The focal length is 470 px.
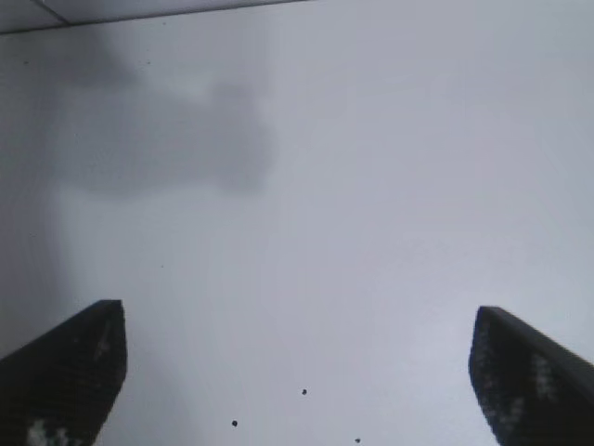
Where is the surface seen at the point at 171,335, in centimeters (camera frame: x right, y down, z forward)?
(-8.3, 7.9, 30.7)

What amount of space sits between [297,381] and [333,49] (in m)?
0.211

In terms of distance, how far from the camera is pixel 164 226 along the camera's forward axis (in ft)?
1.008

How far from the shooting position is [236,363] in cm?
30.4

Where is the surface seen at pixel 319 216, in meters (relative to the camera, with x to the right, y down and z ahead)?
(0.013, 0.002, 0.303)

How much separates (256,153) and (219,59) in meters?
0.065

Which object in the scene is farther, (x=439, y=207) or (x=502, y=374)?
(x=439, y=207)

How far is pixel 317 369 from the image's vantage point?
30.2 centimetres

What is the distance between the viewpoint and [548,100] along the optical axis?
0.297 m

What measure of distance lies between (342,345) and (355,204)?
89mm

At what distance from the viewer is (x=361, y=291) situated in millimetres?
302

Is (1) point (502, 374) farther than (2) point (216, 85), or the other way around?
(2) point (216, 85)

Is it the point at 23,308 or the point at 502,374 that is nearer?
the point at 502,374

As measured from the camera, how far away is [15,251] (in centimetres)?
31.0

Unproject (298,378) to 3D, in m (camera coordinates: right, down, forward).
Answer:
(-0.001, 0.105, 0.302)

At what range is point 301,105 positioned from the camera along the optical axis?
30.4 cm

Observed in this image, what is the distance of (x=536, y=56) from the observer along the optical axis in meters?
0.298

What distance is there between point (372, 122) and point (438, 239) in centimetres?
8.5

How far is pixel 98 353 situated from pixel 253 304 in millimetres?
202

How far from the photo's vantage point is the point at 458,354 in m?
0.298

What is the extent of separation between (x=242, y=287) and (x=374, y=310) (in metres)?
0.085
